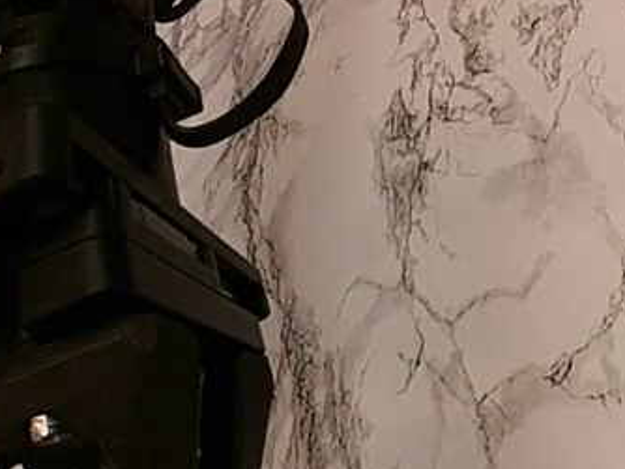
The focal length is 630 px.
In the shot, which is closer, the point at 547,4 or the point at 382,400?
the point at 382,400

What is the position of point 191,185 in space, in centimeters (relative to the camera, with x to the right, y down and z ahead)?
(-9.1, -3.7, 47.4)

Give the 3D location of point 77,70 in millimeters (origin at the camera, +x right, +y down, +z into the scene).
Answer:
(-50, -35, 126)

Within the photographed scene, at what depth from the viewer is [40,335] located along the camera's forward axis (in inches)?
3.75

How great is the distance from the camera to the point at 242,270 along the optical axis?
0.16 meters

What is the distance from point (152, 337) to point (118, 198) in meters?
0.02

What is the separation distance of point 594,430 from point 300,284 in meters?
0.18

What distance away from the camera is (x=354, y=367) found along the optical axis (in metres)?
0.30

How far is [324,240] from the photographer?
1.160ft

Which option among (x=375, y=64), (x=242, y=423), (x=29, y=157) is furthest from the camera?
(x=375, y=64)

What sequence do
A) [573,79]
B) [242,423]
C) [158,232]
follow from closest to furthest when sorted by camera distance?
[158,232] → [242,423] → [573,79]

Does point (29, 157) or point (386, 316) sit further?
point (386, 316)

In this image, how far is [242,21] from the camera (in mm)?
549

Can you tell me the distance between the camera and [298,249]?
36.4 cm

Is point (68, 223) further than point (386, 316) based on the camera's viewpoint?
No

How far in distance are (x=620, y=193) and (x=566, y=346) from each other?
72 mm

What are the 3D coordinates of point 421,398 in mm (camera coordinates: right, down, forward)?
(48, 73, 270)

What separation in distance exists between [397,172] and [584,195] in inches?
4.31

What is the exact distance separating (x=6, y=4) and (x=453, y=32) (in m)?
0.29

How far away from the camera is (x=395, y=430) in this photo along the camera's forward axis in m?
0.27

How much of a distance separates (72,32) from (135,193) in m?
0.05

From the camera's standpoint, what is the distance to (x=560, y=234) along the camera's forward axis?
0.26 meters

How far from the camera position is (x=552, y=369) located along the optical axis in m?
0.24
